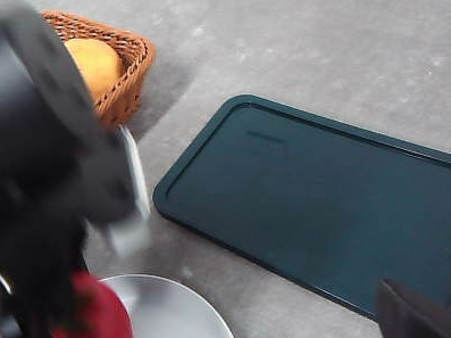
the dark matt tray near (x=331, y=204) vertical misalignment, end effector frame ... Down 106 mm.
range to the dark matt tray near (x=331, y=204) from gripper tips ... 326 mm.
